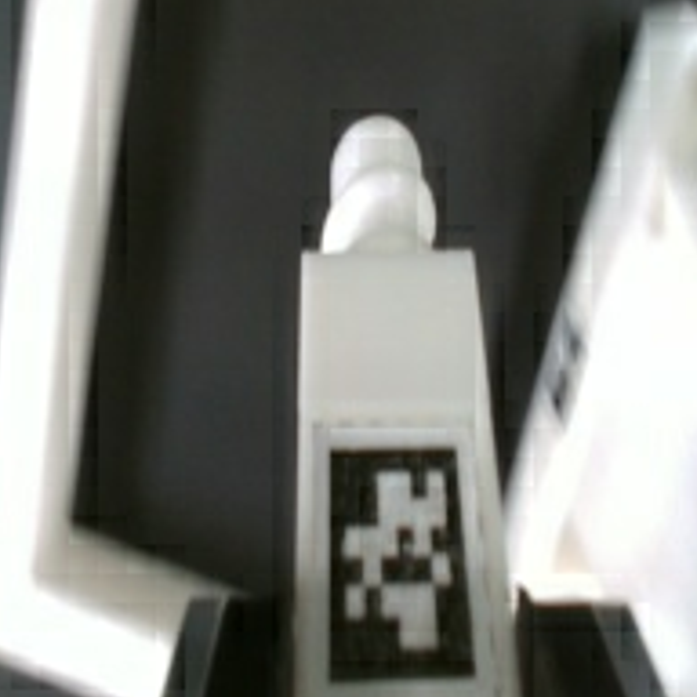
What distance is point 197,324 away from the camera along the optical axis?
23.6 centimetres

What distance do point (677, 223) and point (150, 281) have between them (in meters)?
0.209

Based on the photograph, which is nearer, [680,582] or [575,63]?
[575,63]

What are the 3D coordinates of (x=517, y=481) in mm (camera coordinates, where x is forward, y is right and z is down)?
(232, 69, 30)

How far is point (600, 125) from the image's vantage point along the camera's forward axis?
22.1 centimetres

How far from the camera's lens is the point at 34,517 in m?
0.233

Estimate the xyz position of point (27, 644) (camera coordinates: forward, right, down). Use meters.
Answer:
(0.233, -0.127, 0.066)

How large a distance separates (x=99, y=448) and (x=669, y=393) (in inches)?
9.25

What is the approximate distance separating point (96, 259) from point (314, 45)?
9.9 cm

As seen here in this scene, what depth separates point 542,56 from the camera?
8.63 inches

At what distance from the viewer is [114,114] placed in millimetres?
224

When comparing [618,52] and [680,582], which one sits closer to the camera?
[618,52]

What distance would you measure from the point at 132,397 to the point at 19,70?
82 millimetres

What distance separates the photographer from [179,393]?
24.0cm

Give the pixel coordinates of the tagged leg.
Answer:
(393, 444)

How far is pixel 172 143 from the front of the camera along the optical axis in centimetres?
22.6

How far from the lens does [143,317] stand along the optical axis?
0.773ft
